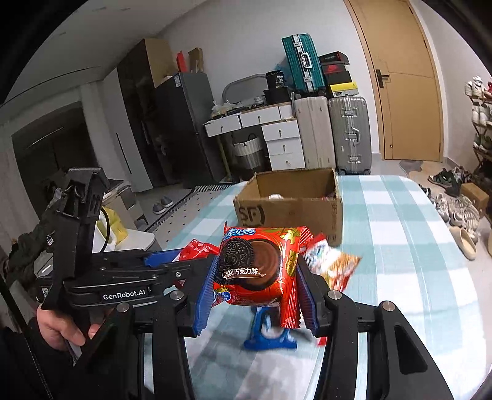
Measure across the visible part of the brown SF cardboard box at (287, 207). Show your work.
True span ≈ 21.4 cm
Edge pixels: (234, 207), (342, 207)
Span in pixels = 342 - 234 = 108 px
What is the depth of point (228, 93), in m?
2.159
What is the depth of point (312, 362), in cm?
18.0
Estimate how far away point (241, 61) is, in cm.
189.1
